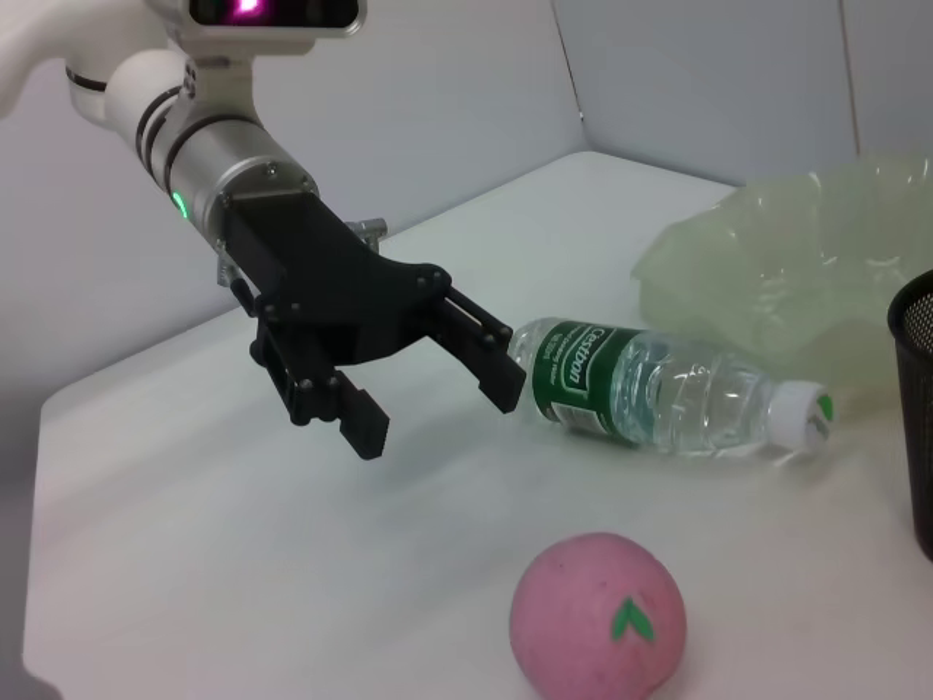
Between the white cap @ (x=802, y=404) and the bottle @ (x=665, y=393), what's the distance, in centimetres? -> About 6.7 centimetres apart.
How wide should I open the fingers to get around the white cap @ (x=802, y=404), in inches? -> Maybe 1.2 inches.
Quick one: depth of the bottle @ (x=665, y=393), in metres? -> The bottle @ (x=665, y=393) sits about 0.441 metres away.
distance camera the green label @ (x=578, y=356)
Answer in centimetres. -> 47.2 centimetres or so.
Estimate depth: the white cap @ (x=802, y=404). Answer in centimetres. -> Approximately 40.1 centimetres.
